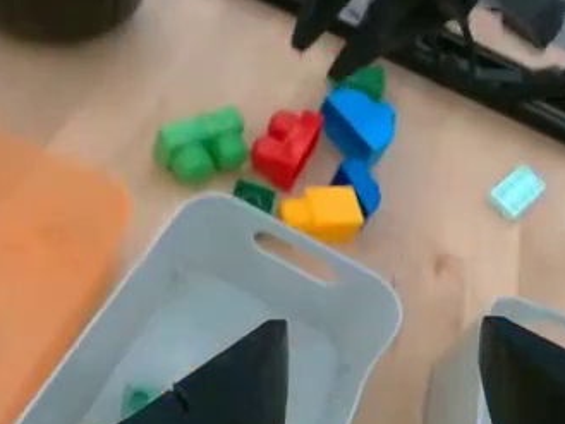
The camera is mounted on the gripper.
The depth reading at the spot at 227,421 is 0.07 meters.
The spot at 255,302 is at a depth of 0.38 meters.
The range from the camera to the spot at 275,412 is 0.09 meters.
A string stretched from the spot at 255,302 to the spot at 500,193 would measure 0.26 meters.
